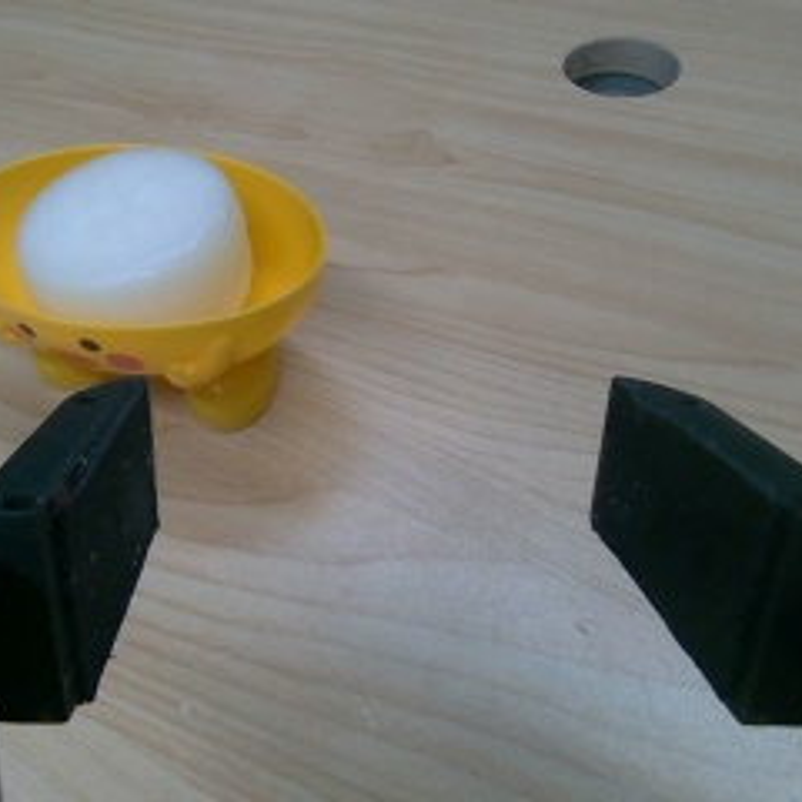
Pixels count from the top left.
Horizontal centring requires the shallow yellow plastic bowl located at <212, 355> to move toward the right.
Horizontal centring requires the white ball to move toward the right.
